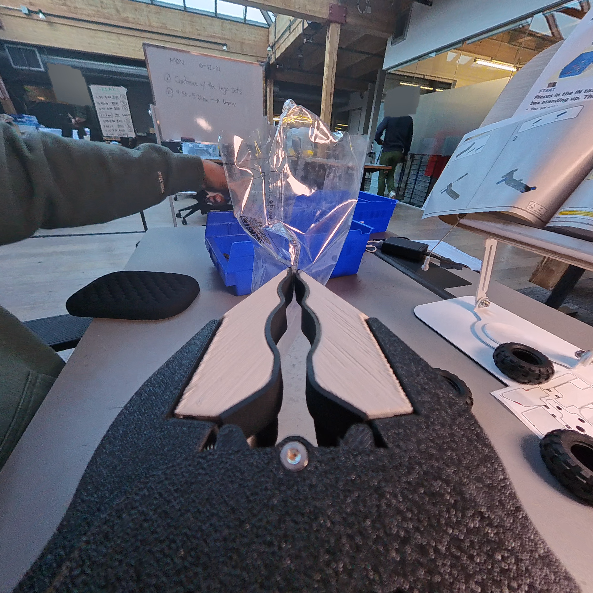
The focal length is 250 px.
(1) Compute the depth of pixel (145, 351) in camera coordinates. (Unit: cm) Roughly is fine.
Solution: 31 cm
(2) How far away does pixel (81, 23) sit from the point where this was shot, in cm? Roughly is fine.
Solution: 467 cm
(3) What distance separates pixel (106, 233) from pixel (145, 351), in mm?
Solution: 3180 mm
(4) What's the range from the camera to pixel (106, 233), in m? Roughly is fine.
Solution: 2.74 m
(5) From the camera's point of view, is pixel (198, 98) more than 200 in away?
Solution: no
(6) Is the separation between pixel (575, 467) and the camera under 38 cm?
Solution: yes
